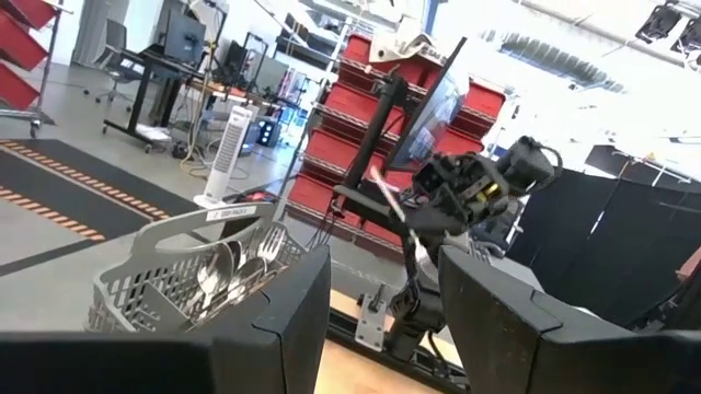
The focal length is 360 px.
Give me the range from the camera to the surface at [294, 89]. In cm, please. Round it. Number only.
517

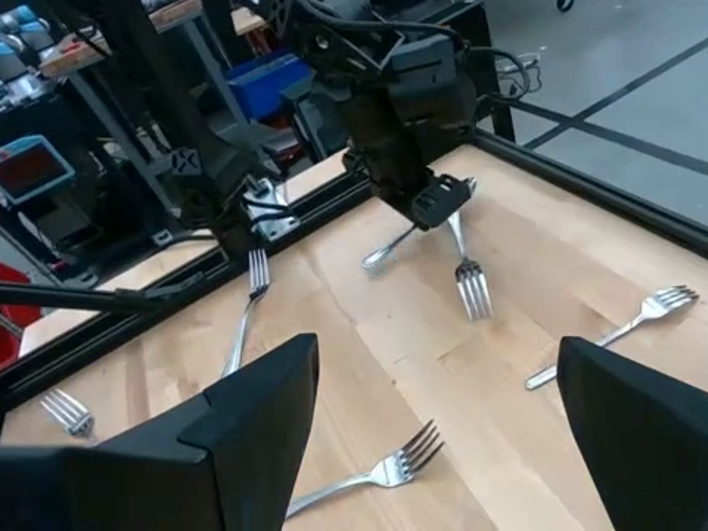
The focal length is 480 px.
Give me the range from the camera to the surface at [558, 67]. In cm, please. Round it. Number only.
267

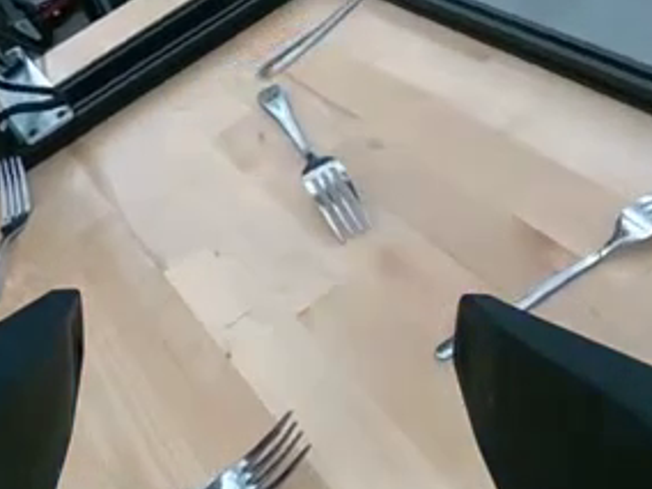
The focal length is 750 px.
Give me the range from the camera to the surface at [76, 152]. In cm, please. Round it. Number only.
63

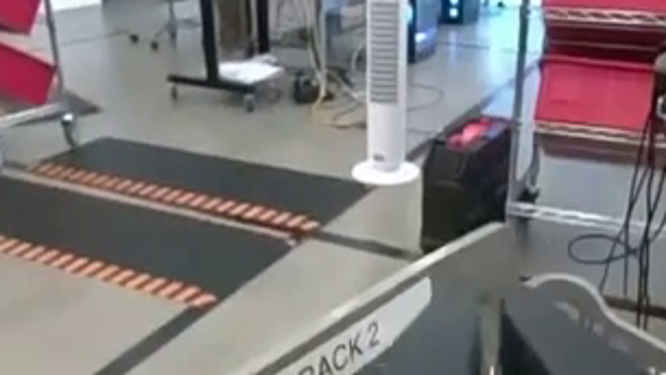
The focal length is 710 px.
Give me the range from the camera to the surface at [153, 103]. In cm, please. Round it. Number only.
398

